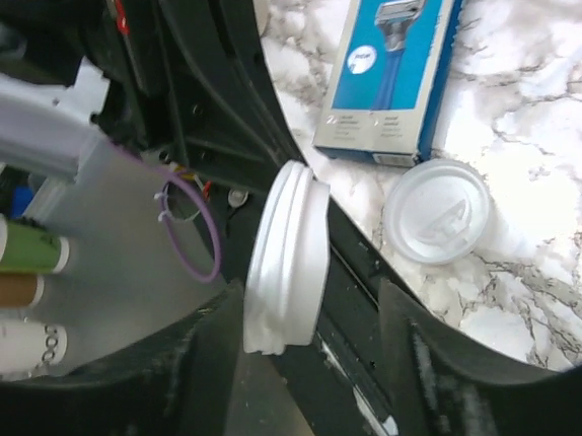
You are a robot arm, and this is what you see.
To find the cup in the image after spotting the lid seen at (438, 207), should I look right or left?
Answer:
Left
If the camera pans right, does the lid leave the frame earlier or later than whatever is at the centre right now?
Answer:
Later
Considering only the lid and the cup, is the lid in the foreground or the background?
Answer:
The foreground
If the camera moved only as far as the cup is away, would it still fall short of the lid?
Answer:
No
